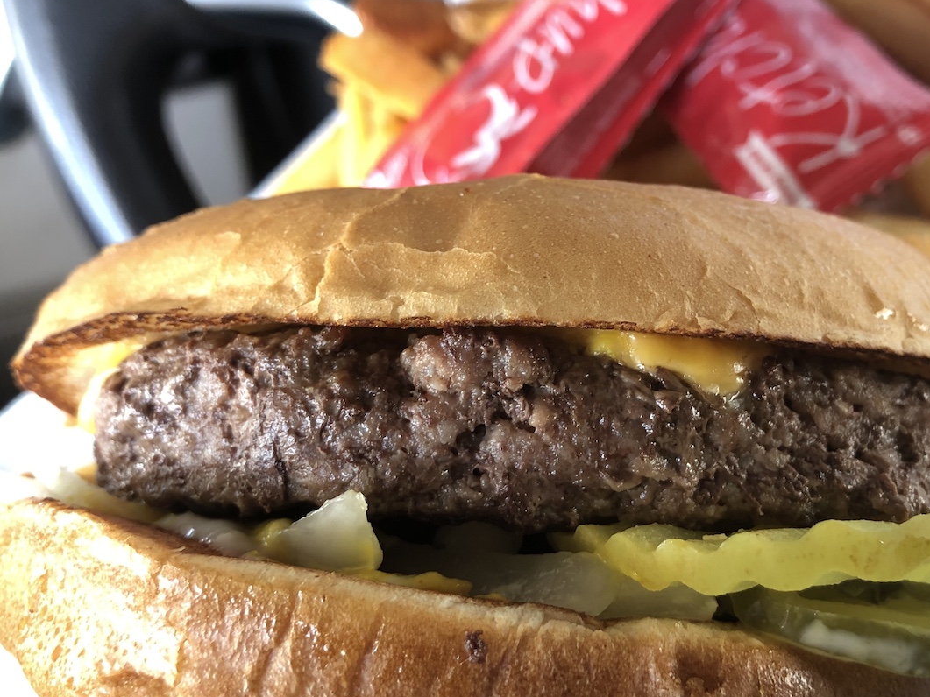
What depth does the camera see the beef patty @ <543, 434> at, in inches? Approximately 5.5 in
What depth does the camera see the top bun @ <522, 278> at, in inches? Approximately 5.1 in
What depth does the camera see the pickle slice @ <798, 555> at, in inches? Approximately 5.3 in
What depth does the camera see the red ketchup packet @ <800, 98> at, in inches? Approximately 8.7 in
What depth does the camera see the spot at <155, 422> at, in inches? Approximately 5.9 in
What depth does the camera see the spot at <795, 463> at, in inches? Approximately 5.7 in
